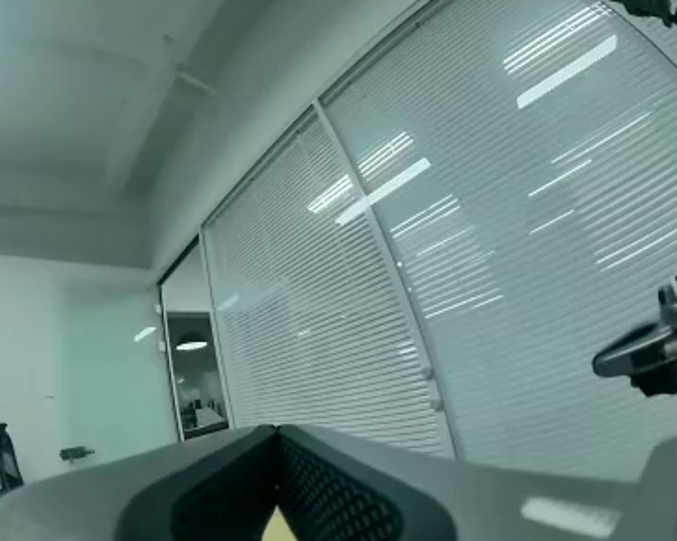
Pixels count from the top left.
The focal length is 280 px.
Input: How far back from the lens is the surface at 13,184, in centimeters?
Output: 137.1
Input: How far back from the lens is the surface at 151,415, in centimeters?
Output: 163.9
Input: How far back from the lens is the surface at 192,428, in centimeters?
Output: 211.4
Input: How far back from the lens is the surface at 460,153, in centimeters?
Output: 85.1
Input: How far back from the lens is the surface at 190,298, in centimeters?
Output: 253.9
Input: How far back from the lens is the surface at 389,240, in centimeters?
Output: 96.8
